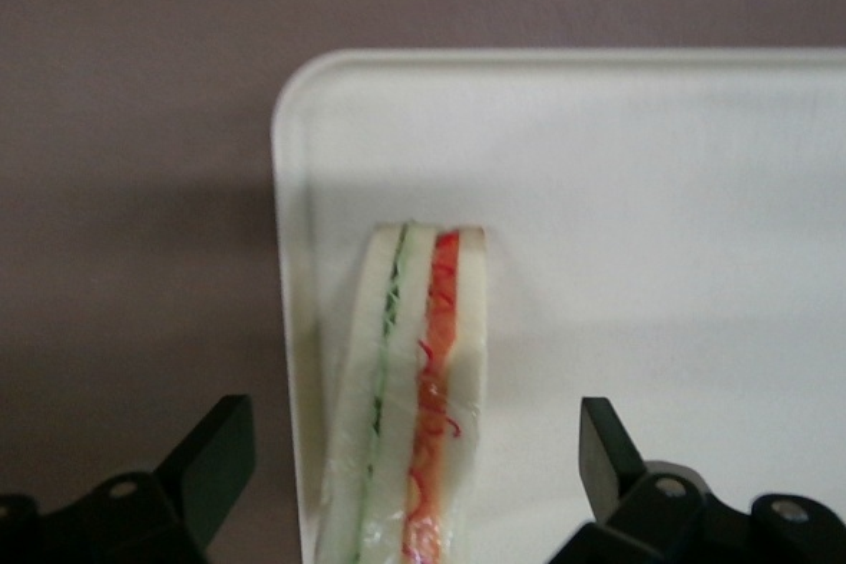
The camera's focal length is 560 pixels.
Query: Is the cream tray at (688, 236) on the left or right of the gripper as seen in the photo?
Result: Confirmed: right.
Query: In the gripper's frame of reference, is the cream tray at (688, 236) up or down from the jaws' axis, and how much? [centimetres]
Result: It's 3.3 centimetres up.
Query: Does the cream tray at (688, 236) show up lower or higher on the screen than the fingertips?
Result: The cream tray at (688, 236) is higher in the shot.
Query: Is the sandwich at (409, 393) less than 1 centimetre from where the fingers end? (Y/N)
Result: N
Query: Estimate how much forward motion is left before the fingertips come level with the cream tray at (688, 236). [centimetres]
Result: About 9.3 centimetres.
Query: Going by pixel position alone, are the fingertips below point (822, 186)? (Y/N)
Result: Y.
